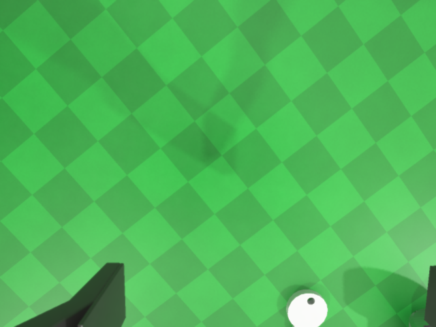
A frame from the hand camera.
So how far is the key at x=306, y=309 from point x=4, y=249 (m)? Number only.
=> 0.147
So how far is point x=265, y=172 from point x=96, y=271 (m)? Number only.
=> 0.094
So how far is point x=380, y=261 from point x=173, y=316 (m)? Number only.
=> 0.106
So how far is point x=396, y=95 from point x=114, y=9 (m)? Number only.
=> 0.130
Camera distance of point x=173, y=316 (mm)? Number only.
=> 150
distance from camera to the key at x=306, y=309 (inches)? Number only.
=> 5.8
